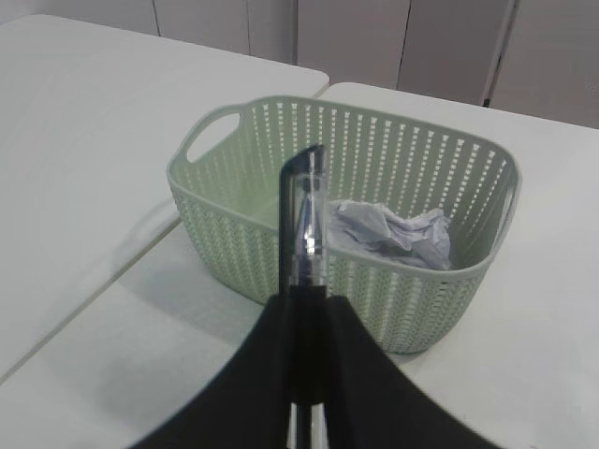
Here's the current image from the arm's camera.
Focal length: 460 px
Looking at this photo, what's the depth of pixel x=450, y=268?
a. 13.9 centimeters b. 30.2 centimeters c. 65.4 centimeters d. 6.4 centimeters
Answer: b. 30.2 centimeters
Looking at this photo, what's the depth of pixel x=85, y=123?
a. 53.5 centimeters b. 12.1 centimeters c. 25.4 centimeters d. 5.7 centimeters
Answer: a. 53.5 centimeters
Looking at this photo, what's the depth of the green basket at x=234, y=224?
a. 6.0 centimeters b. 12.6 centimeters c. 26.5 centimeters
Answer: c. 26.5 centimeters
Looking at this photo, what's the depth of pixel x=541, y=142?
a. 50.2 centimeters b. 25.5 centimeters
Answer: a. 50.2 centimeters
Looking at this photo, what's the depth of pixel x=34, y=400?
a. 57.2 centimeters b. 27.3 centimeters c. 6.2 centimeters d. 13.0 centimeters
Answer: b. 27.3 centimeters
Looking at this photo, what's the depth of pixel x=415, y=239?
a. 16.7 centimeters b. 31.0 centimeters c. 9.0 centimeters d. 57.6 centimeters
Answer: b. 31.0 centimeters
